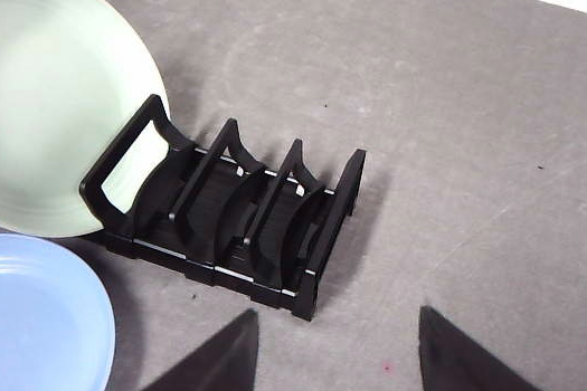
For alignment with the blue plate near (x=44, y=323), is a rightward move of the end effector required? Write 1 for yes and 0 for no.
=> 0
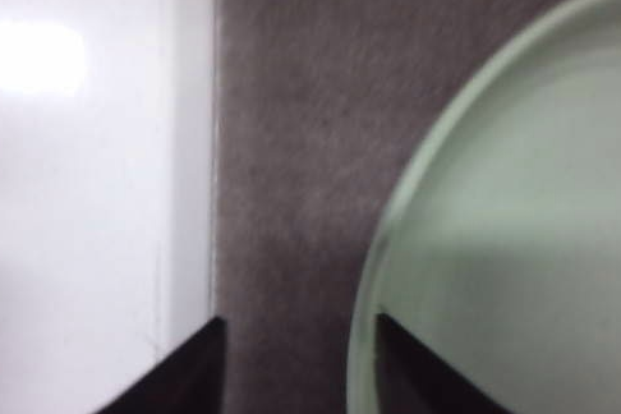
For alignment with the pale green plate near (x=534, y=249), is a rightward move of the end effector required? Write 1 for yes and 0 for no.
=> 1
